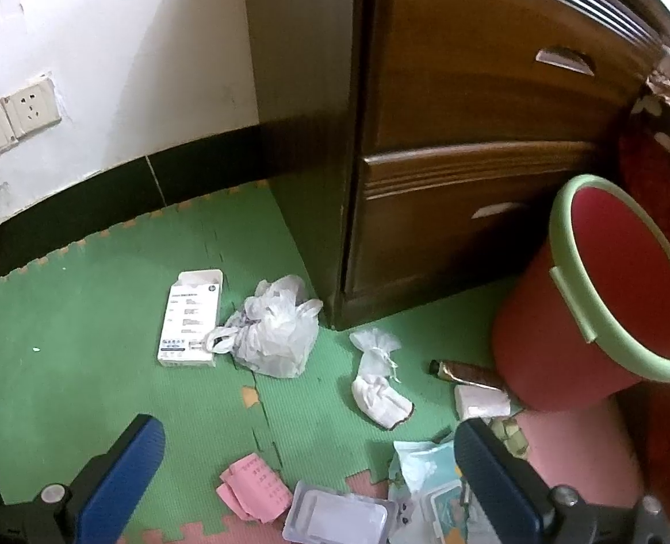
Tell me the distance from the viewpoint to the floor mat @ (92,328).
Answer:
45.6cm
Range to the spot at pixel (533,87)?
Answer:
23.8cm
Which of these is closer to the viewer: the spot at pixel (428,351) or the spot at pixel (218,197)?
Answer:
The spot at pixel (428,351)
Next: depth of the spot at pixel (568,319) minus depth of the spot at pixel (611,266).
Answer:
-10.7cm
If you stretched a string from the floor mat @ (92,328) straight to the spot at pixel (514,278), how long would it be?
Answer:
70.9cm
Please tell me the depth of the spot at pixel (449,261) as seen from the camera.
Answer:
43.1cm
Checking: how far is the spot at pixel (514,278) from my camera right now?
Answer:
56.2cm
